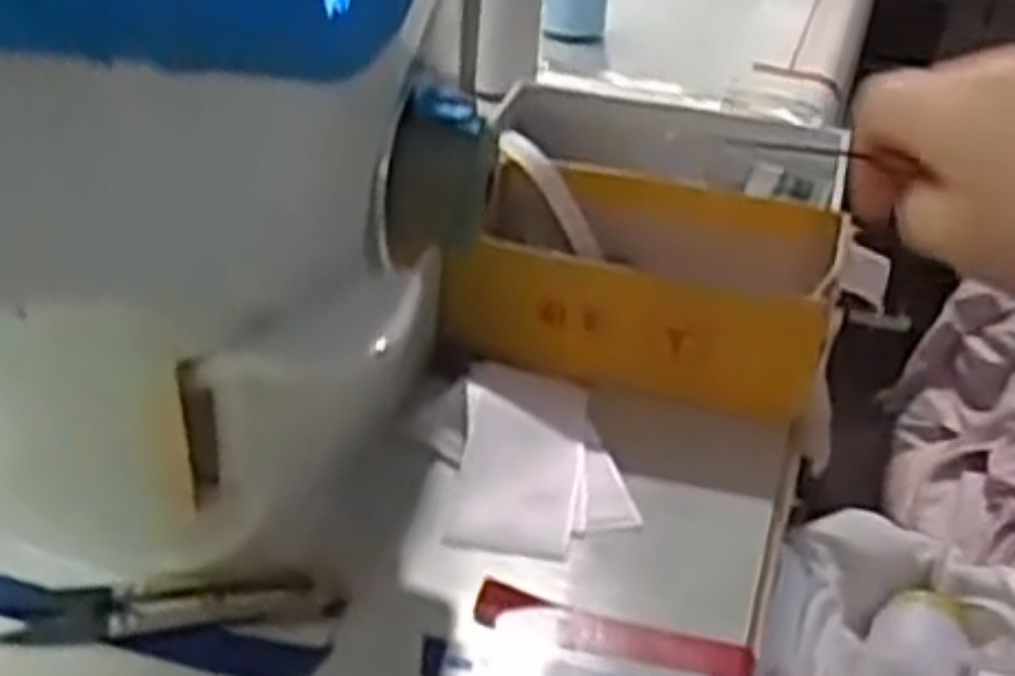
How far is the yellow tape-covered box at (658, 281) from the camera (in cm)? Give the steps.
Endpoints: (442, 265), (833, 336)
Real size ~ 16.8 cm
Size in the image = sqrt((833 - 442)**2 + (336 - 265)**2) = 397 px
Focal length ~ 1320 px
Distance from the camera = focal length * real size / size in the image = 1320 * 16.8 / 397 = 55.9 cm
